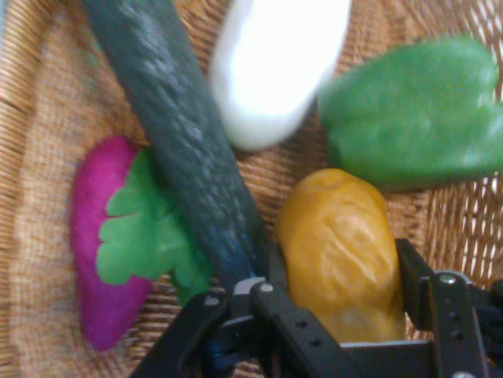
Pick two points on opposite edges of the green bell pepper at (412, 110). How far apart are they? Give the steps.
True size ≈ 6.1 cm
Endpoints: (400, 47), (427, 187)
Size in the image = √((427 − 400)² + (187 − 47)²) = 143 px
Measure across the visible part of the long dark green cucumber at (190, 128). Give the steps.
True size ≈ 3.2 cm
Endpoints: (152, 147), (218, 116)
Size in the image = √((218 − 152)² + (147 − 116)²) = 73 px
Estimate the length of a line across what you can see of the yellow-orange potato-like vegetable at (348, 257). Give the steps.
True size ≈ 3.8 cm
Endpoints: (287, 271), (395, 247)
Size in the image = √((395 − 287)² + (271 − 247)²) = 111 px
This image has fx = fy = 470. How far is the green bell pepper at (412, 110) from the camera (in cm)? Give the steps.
Depth = focal length × true size ÷ size in the image = 470 × 6.1 ÷ 143 = 20.0 cm
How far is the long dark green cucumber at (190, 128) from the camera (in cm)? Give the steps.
Depth = focal length × true size ÷ size in the image = 470 × 3.2 ÷ 73 = 20.6 cm
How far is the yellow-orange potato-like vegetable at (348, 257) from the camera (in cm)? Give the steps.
Depth = focal length × true size ÷ size in the image = 470 × 3.8 ÷ 111 = 16.1 cm
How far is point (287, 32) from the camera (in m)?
0.22
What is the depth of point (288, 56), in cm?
22.4
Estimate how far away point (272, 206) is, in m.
0.27
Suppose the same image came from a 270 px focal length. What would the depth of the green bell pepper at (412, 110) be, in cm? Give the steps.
Depth = focal length × true size ÷ size in the image = 270 × 6.1 ÷ 143 = 11.5 cm
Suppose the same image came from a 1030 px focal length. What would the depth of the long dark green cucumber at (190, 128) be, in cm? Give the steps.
Depth = focal length × true size ÷ size in the image = 1030 × 3.2 ÷ 73 = 45.2 cm
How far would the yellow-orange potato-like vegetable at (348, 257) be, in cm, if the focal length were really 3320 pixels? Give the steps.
Depth = focal length × true size ÷ size in the image = 3320 × 3.8 ÷ 111 = 113.7 cm
